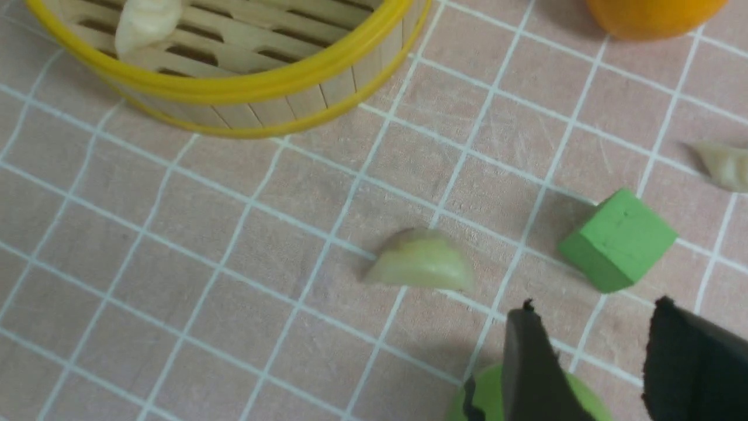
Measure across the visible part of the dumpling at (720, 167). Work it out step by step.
Actual size ≈ 2.3 cm
Opposite edges: (720, 144), (720, 186)
Size in pixels = 186 - 144 = 42 px
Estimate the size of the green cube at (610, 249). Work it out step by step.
Actual size ≈ 4.6 cm
Opposite edges: (586, 275), (650, 209)
Size in pixels = √((650 - 586)² + (275 - 209)²) = 92 px
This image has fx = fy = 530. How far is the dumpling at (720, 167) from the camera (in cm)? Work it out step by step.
Depth = focal length · actual size / size in pixels = 530 · 2.3 / 42 = 29.0 cm
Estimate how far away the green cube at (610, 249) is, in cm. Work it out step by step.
Depth = focal length · actual size / size in pixels = 530 · 4.6 / 92 = 26.5 cm
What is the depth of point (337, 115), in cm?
30.7
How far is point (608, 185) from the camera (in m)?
0.299
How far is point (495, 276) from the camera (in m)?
0.291
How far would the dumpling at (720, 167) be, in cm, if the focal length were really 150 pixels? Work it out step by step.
Depth = focal length · actual size / size in pixels = 150 · 2.3 / 42 = 8.2 cm
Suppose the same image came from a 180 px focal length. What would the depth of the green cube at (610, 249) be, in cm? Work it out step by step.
Depth = focal length · actual size / size in pixels = 180 · 4.6 / 92 = 9.0 cm
